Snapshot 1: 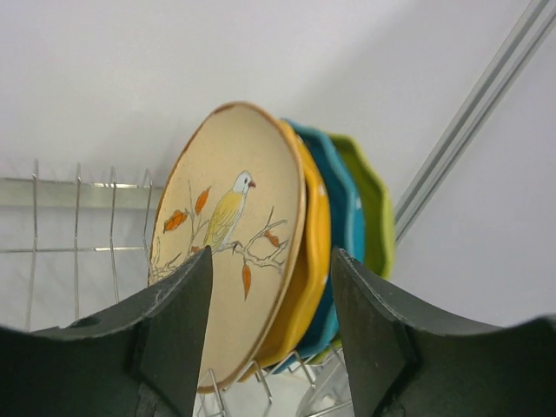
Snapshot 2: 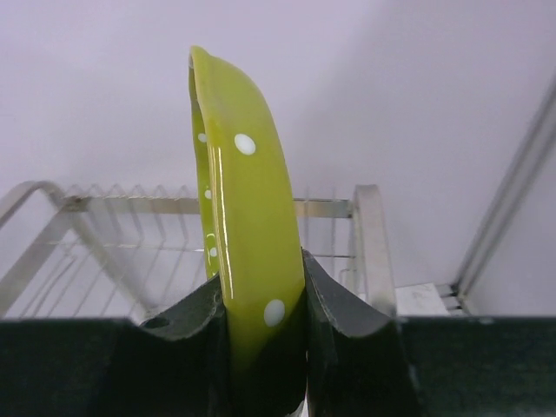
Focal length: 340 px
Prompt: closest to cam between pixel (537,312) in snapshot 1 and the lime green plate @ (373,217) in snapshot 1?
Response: lime green plate @ (373,217) in snapshot 1

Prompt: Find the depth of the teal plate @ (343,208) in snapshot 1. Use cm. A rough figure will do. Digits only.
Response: 21

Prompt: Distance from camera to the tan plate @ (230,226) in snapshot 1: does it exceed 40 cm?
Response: No.

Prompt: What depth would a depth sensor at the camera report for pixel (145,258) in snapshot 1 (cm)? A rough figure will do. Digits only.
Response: 40

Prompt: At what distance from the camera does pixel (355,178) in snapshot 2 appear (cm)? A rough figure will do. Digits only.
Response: 49

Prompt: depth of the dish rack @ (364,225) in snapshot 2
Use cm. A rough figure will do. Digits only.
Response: 29

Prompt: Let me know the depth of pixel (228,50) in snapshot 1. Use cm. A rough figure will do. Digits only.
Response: 30

